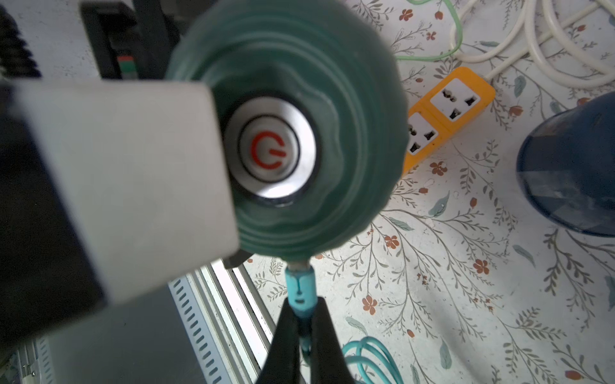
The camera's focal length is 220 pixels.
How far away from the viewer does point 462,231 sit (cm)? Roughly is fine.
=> 23 centimetres
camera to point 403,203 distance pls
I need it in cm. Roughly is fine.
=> 26 centimetres
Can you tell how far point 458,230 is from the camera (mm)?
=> 236 millimetres
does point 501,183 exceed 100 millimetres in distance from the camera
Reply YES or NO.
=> YES
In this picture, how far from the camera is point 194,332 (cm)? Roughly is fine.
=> 33 centimetres
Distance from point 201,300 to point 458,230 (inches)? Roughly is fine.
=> 14 inches
